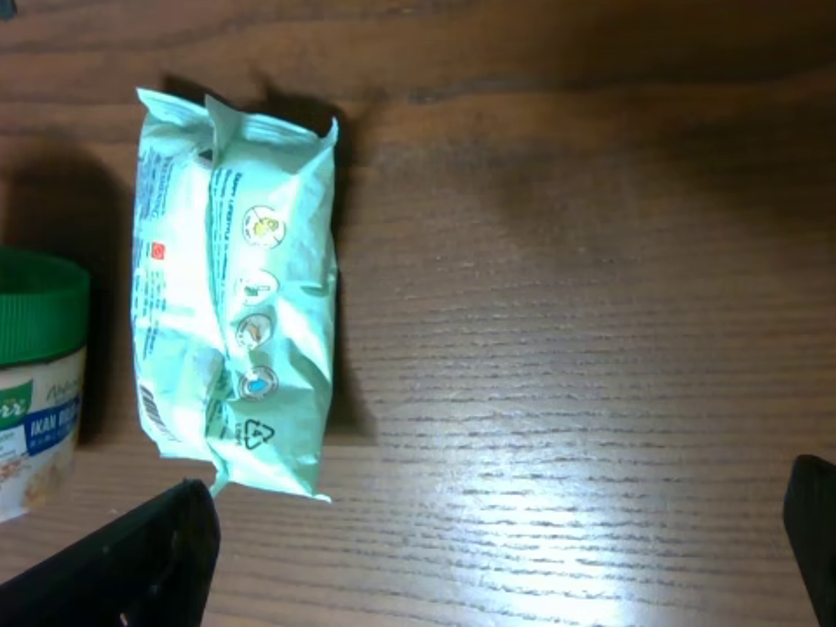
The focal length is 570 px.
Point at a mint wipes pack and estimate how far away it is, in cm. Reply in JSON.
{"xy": [234, 258], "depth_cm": 16.7}
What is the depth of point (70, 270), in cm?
20.6
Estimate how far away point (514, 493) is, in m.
0.190
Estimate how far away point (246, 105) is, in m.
0.189
